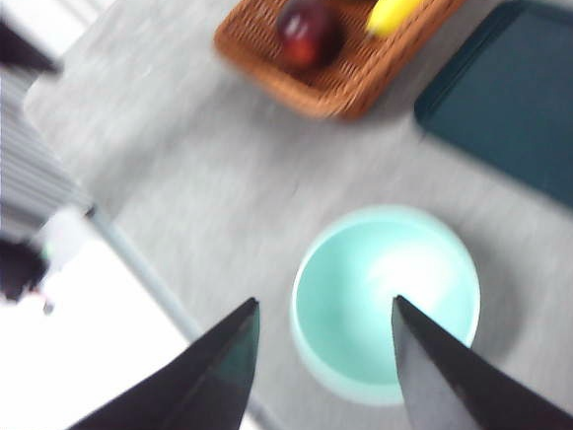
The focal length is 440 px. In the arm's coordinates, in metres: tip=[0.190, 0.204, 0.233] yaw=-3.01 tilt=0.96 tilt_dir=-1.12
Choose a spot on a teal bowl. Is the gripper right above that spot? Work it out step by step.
Teal bowl: pixel (382, 252)
Going straight down, the gripper lands at: (452, 398)
Error right in the picture: about -0.034 m
Error up in the picture: about 0.098 m
Picture right, in the arm's axes = (cos(yaw), sin(yaw)) = (cos(-3.01), sin(-3.01)) = (-0.991, -0.131)
Picture up, in the arm's axes = (-sin(yaw), cos(yaw)) = (0.131, -0.991)
Move = error right * picture right + error up * picture up = -0.034 * (-0.991, -0.131) + 0.098 * (0.131, -0.991) = (0.047, -0.093) m
Goal = tip + move = (0.190, 0.204) + (0.047, -0.093) = (0.237, 0.111) m
Distance to move = sqrt(0.047^2 + (-0.093)^2) = 0.104 m
Lined up (within 0.02 m)? 0.104 >= 0.02, so no
